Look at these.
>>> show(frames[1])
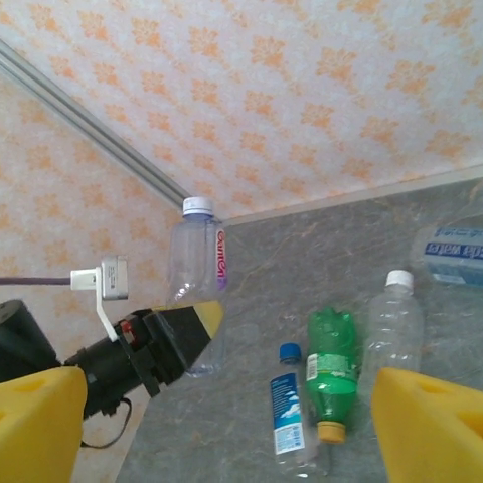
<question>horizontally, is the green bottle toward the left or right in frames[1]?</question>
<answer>Right</answer>
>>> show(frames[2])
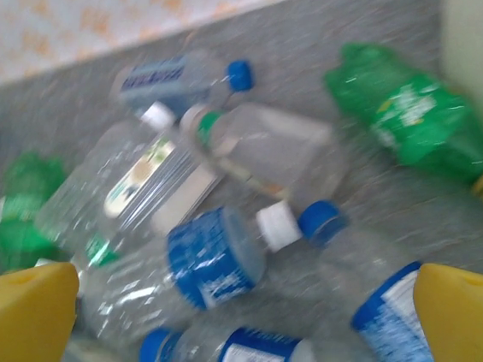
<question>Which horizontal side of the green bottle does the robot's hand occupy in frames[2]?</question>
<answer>Left</answer>
